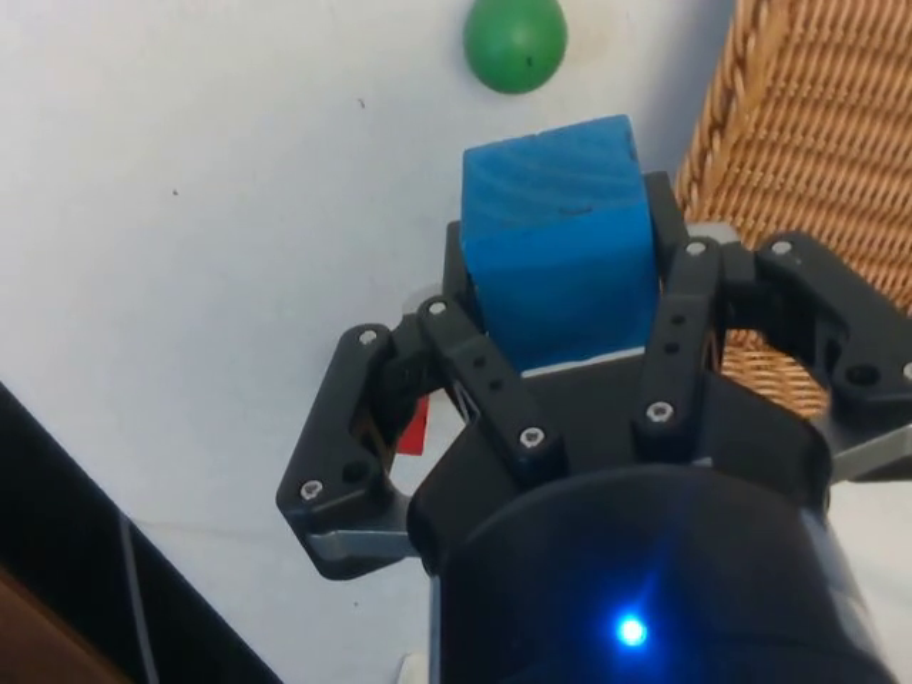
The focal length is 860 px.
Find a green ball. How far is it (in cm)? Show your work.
Pixel: (515, 39)
Edge pixels: (463, 47), (565, 47)
Apparent span = 565 - 463 = 102 px
Actual span ≈ 4.1 cm
Distance = focal length × actual span / apparent span = 860 × 4.1 / 102 = 34.6 cm
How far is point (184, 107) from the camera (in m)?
0.415
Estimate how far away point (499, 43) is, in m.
0.346
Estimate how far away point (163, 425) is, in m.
0.578
